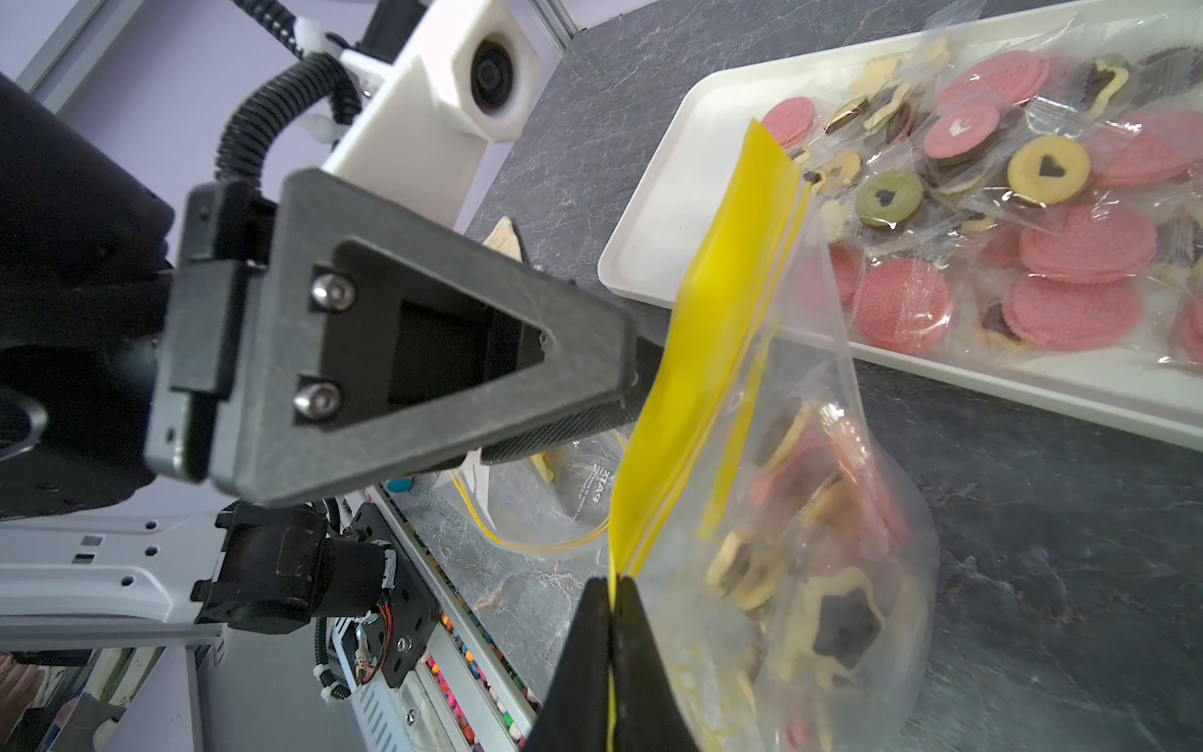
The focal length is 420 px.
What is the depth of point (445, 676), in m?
0.345
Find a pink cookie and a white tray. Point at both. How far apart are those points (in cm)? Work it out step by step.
Pink cookie: at (1062, 317), depth ~ 19.5 cm
White tray: at (1059, 387), depth ~ 19.6 cm
Offset across the image ~ 3.0 cm
Depth offset = 19.6 - 19.5 = 0.1 cm
Straight-line distance = sqrt(offset across the image**2 + depth offset**2) = sqrt(3.0**2 + 0.1**2) = 3.0 cm
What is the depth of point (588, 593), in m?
0.082
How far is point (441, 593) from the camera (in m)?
0.383
